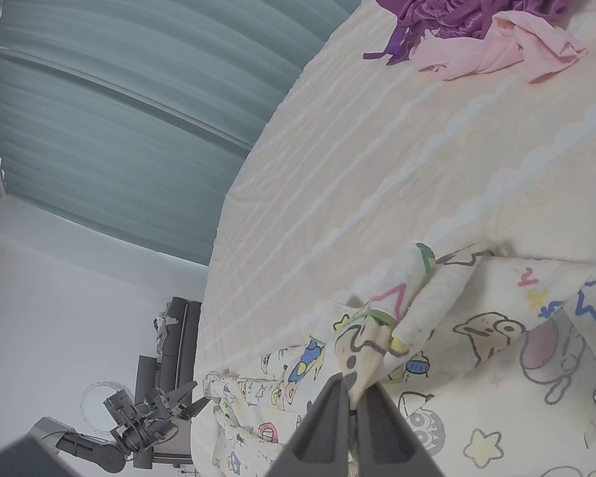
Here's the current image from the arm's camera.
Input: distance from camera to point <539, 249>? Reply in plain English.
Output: From where the picture was taken, point <539, 249> is about 0.083 meters away.
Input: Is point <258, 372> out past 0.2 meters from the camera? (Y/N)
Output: Y
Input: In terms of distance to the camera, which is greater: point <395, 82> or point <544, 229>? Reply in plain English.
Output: Of point <395, 82> and point <544, 229>, the one farther from the camera is point <395, 82>.
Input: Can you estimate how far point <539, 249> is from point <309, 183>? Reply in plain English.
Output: In the real scene, point <309, 183> and point <539, 249> are separated by 0.328 meters, point to point.
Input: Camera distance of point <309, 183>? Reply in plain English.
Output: The camera sees point <309, 183> at a depth of 0.377 meters.
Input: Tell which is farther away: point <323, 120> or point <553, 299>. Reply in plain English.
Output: Of point <323, 120> and point <553, 299>, the more remote from the camera is point <323, 120>.
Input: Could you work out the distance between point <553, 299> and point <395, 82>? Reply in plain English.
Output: The actual distance between point <553, 299> and point <395, 82> is close to 0.310 meters.
